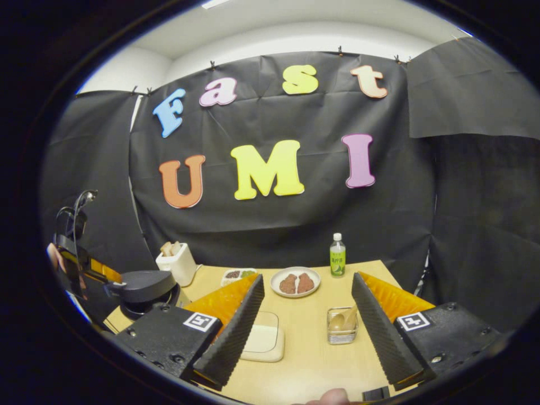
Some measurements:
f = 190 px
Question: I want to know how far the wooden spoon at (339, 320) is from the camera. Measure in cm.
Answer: 31.8

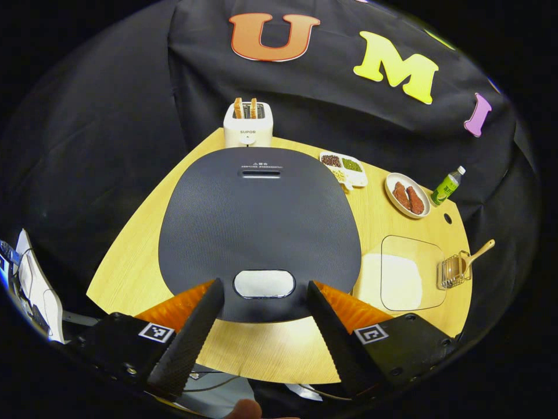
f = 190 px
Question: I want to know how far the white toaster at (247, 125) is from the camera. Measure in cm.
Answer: 34.7

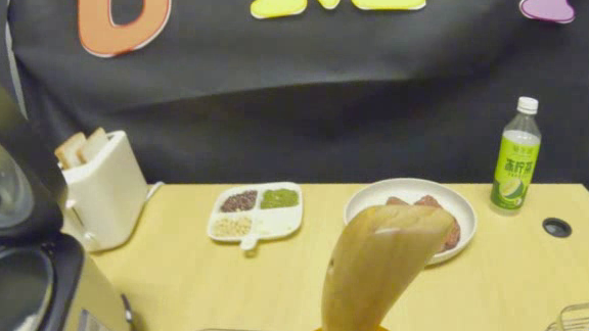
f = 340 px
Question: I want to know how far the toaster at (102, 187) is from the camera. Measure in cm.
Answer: 46.9

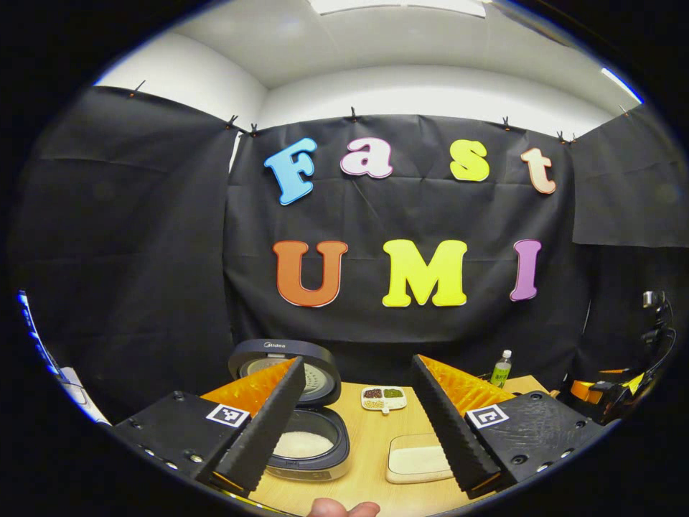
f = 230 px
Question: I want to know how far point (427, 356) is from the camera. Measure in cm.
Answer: 78.2

